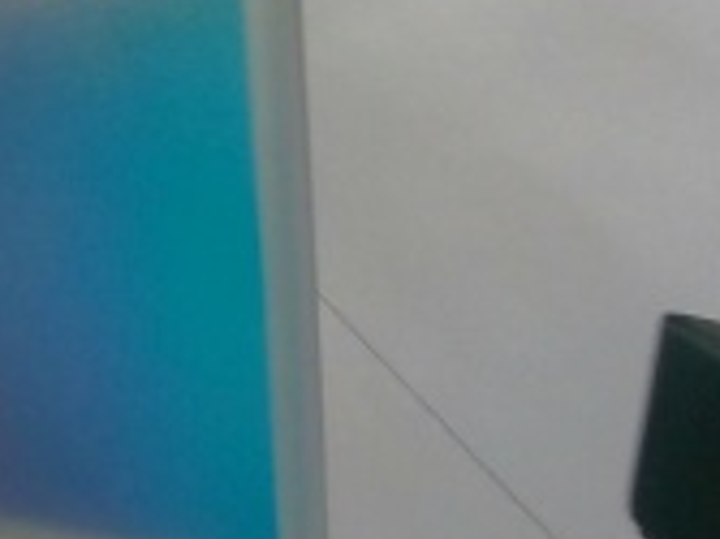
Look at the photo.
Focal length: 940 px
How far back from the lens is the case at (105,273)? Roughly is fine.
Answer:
Estimated at 5 in.
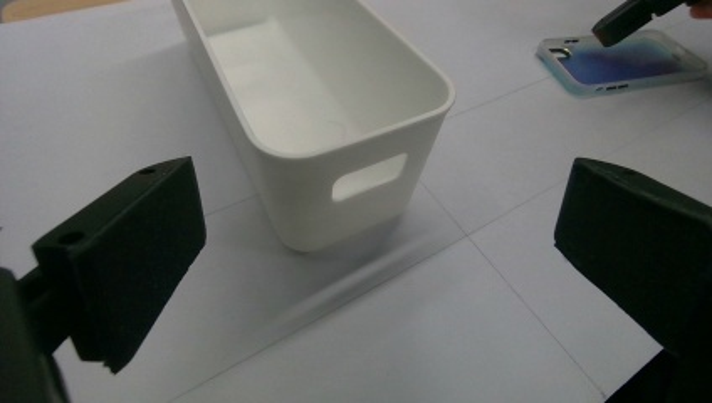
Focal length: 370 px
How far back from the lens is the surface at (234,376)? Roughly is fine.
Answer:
Estimated at 7 in.
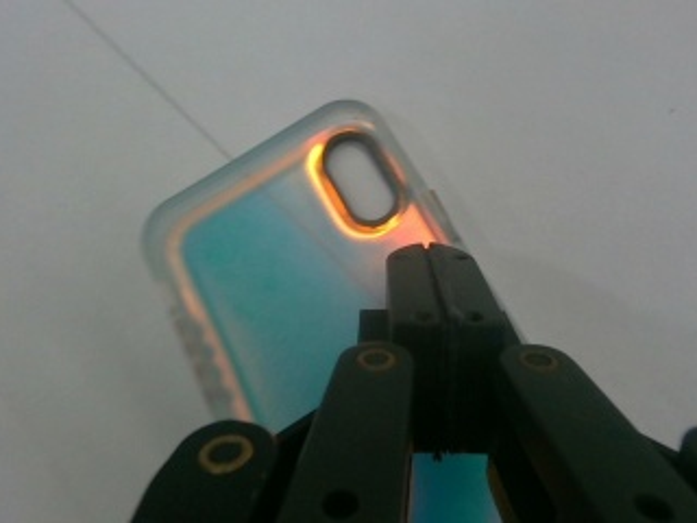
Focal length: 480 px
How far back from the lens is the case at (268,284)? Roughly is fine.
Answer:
Estimated at 5 in.
